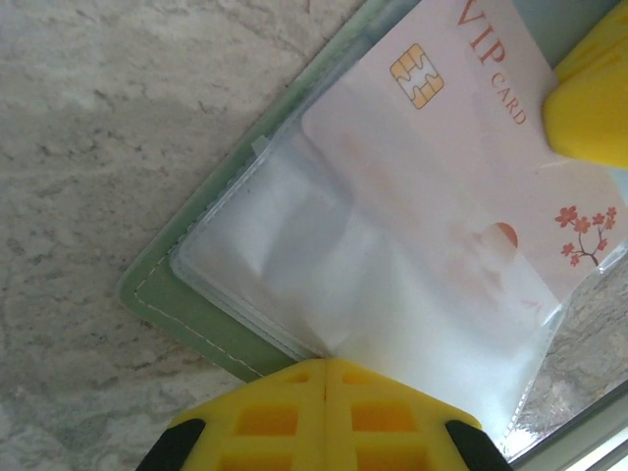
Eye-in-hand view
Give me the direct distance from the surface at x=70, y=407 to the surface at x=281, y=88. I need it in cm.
8.0 cm
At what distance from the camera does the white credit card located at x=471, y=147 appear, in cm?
9.1 cm
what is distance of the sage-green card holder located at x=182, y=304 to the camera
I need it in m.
0.082 m
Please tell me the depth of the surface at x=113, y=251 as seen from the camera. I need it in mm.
76 mm
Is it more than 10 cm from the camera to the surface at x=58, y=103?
no
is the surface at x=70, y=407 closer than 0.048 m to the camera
no
